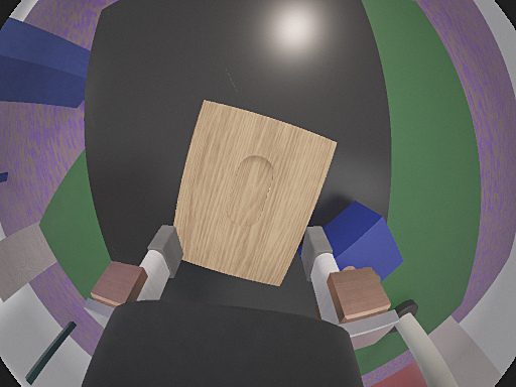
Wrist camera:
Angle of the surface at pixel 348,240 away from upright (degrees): 1
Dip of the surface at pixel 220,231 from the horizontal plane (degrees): 0
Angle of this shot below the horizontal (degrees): 77
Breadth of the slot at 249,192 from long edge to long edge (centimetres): 3
